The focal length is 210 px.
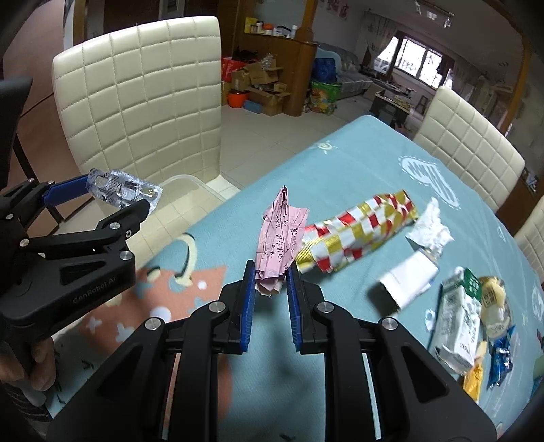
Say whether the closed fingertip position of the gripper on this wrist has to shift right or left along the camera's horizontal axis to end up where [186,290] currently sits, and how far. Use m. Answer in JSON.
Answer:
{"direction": "left", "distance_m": 0.066}

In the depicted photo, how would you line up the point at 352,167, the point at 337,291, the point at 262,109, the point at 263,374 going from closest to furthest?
the point at 263,374 → the point at 337,291 → the point at 352,167 → the point at 262,109

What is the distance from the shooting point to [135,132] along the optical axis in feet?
1.184

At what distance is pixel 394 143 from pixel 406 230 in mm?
265

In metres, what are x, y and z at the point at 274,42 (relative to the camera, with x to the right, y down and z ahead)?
(0.028, -1.820, 1.608)

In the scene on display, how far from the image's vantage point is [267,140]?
66.86 inches

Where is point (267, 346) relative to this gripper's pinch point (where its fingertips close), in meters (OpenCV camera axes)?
(-0.004, 0.055, 0.000)

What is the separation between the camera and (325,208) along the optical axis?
22.3 centimetres

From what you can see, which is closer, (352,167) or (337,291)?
(337,291)

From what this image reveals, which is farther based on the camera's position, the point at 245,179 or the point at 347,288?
the point at 245,179

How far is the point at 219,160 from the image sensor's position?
62.6 cm

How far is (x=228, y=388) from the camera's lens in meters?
0.105

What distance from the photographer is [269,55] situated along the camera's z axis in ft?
5.517

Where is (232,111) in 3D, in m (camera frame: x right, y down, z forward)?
(-0.413, -1.126, 1.989)

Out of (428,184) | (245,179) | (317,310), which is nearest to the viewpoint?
(317,310)

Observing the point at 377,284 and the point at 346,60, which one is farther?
the point at 346,60

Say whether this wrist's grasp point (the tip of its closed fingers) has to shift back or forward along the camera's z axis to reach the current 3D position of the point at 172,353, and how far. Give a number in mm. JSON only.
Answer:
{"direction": "back", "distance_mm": 70}

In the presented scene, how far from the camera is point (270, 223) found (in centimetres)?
12.5

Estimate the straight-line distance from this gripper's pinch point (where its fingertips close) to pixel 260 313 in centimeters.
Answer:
3.9

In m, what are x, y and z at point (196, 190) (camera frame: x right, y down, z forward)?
(-0.164, -0.061, 0.434)

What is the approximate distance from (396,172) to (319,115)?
2.298m

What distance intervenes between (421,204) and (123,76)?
58.1cm

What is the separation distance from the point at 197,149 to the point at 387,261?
52.3 cm

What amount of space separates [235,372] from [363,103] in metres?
4.020

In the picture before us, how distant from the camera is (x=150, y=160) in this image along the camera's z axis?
1.430 feet

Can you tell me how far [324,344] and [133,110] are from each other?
48.7cm

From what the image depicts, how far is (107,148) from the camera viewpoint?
323 millimetres
